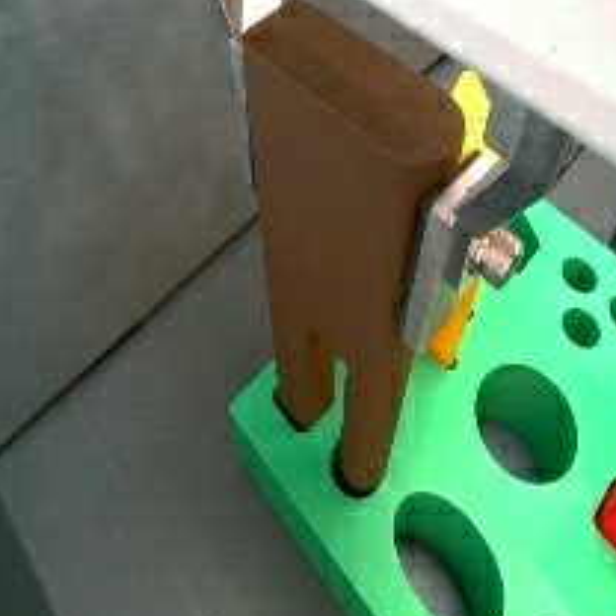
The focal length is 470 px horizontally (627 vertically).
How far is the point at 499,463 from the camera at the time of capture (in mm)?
279

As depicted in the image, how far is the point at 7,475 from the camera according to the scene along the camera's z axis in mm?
279

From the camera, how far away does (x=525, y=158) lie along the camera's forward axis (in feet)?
0.313

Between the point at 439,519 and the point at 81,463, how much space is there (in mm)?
212

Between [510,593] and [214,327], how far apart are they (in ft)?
0.718

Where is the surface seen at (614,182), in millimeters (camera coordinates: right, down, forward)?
(264, -81, 396)

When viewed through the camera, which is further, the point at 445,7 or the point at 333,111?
the point at 333,111

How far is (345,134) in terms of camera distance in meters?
0.120

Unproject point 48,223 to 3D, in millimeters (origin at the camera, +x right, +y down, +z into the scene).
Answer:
(-162, -40, 291)

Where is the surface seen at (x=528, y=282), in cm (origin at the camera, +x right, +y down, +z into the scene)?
(13.4, -1.1, 28.1)

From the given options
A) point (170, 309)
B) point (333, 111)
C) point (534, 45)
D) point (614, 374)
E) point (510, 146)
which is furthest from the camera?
point (170, 309)

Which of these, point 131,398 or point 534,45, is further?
point 131,398

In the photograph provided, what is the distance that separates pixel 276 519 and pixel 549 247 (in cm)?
21.2

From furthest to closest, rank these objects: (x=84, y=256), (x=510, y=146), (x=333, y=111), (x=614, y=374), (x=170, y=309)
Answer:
(x=170, y=309), (x=84, y=256), (x=614, y=374), (x=333, y=111), (x=510, y=146)

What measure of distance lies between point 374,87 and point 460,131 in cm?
2.5

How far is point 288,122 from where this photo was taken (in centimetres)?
13.6

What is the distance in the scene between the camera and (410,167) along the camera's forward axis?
4.35 inches

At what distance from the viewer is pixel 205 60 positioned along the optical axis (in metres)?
0.342

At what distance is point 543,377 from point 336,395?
11.5 cm

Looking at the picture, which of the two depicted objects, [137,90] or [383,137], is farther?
[137,90]

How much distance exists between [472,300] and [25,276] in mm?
261

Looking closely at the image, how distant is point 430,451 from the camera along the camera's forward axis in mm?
231

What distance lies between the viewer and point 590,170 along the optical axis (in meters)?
0.404
